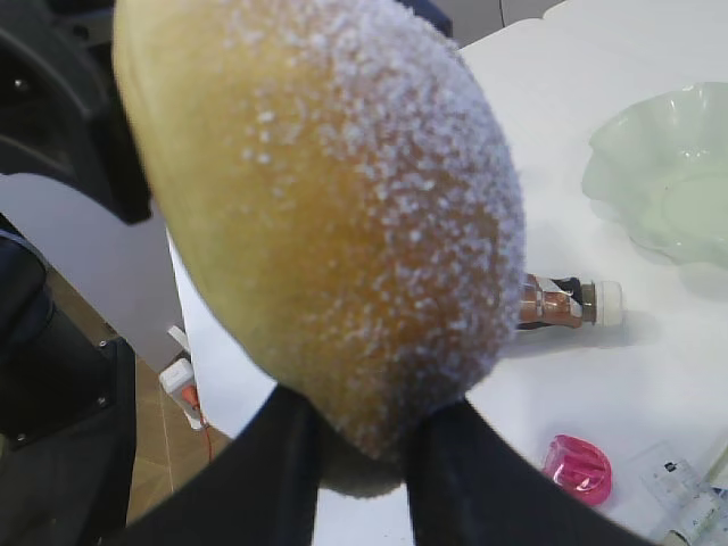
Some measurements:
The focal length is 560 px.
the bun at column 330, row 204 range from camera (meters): 0.077
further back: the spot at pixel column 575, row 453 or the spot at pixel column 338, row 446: spot at pixel column 575, row 453
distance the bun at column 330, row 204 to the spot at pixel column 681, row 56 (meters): 0.737
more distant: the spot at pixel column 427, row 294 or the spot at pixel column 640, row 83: spot at pixel column 640, row 83
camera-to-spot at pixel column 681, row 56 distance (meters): 0.667
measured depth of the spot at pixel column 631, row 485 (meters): 0.349
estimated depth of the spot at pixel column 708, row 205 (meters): 0.498
